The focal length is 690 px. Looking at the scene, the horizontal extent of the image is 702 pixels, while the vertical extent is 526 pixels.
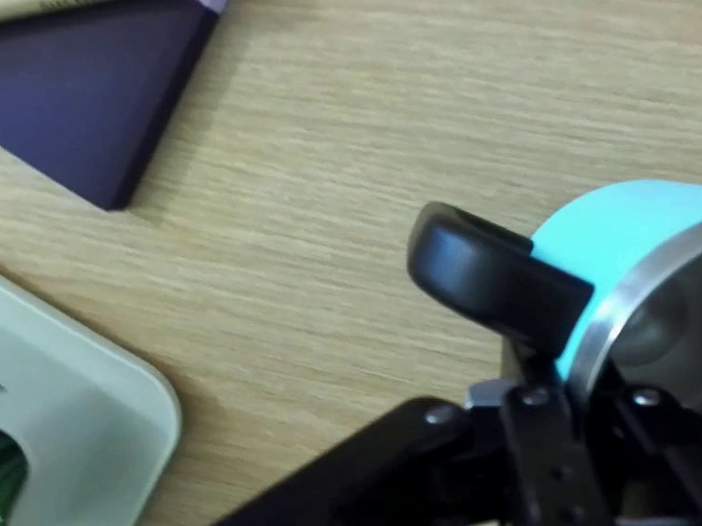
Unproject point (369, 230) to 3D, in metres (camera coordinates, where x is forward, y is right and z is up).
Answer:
(0.256, 0.007, 0.012)

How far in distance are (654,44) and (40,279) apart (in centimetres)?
24.7

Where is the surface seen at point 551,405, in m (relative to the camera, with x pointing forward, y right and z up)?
(0.121, 0.037, -0.026)

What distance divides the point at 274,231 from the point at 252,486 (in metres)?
0.106

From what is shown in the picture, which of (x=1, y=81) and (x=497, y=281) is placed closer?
(x=497, y=281)

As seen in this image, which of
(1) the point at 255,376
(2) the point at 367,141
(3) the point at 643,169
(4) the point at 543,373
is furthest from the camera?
(1) the point at 255,376

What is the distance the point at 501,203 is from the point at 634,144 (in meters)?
0.050

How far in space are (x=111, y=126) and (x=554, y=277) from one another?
18.3 centimetres

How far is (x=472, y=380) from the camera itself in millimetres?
256

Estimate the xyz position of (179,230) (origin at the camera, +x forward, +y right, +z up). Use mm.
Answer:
(273, -65, 12)

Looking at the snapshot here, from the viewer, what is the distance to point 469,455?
0.117 m

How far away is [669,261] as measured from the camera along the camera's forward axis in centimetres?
12.8

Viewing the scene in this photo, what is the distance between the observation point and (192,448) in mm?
287

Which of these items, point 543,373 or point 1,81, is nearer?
point 543,373

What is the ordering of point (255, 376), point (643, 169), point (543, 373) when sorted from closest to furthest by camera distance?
point (543, 373)
point (643, 169)
point (255, 376)

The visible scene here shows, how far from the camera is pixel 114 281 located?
282 millimetres

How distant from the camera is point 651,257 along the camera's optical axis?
0.131 metres

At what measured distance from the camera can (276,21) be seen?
25.1cm

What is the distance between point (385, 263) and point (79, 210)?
4.76 inches

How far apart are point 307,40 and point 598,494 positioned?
7.89 inches

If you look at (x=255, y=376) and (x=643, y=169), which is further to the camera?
(x=255, y=376)

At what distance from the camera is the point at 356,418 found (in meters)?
0.269

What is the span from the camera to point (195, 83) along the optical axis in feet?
0.857
